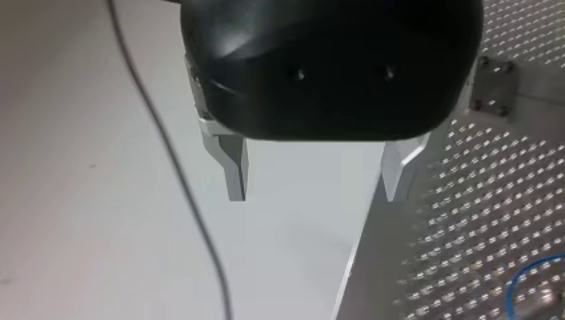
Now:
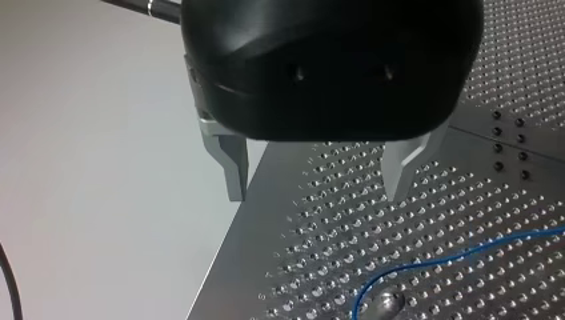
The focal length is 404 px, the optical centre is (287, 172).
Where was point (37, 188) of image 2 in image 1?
[207, 191]
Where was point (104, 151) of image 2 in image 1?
[252, 156]
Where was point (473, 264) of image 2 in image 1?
out of view
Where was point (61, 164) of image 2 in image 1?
[221, 170]
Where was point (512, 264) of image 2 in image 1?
out of view
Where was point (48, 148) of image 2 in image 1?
[208, 157]
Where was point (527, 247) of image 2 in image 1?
out of view
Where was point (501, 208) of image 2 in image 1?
out of view
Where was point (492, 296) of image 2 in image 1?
out of view
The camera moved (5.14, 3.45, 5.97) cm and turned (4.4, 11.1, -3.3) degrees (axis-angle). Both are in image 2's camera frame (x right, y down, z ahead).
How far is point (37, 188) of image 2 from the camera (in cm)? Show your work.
Match in image 1: (207, 191)
Lens distortion: small
Corrected for the turn = (207, 191) rotated by (-4.4, -11.1, 3.3) degrees = (119, 217)
Parallax in x = 119 − 37 = 82 px
Pixels from centre = 119 − 287 = -168 px
Depth = (focal length × move right − pixels from centre × move ahead) ÷ parallax = (404 × 5.14 − (-168) × 5.97) ÷ 82 = (2076.56 − (-1002.96)) ÷ 82 = 3079.52 ÷ 82 = 37.6 cm
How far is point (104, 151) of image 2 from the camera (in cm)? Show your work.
Match in image 1: (252, 156)
Lens distortion: small
Corrected for the turn = (252, 156) rotated by (-4.4, -11.1, 3.3) degrees = (171, 183)
Parallax in x = 171 − 104 = 67 px
Pixels from centre = 171 − 287 = -116 px
Depth = (focal length × move right − pixels from centre × move ahead) ÷ parallax = (404 × 5.14 − (-116) × 5.97) ÷ 67 = (2076.56 − (-692.52)) ÷ 67 = 2769.08 ÷ 67 = 41.3 cm
